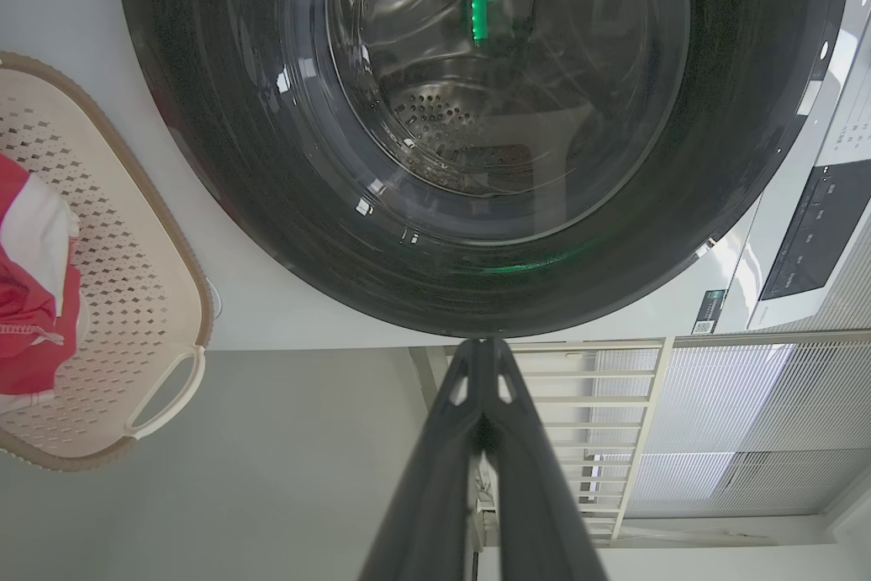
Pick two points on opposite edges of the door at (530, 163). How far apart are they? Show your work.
Actual size ≈ 48.9 cm
Opposite edges: (189, 163), (780, 163)
Apparent size = 780 − 189 = 591 px
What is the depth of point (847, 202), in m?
0.40
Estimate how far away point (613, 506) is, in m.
2.74
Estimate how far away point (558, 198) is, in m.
0.40
